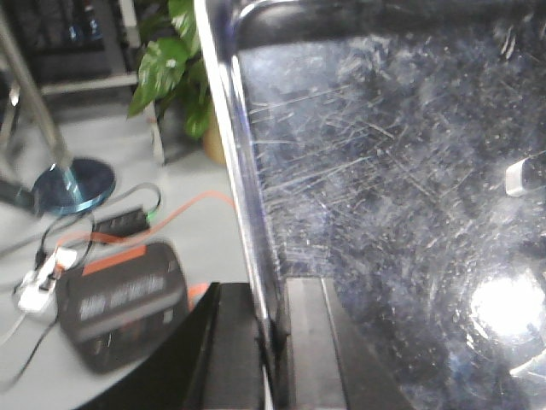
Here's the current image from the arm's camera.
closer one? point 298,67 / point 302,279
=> point 302,279
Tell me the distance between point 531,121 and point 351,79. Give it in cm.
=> 8.9cm
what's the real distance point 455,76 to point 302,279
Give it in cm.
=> 13.2cm
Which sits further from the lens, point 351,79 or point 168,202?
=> point 168,202
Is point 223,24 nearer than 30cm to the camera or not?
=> yes
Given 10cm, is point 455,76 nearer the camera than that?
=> no
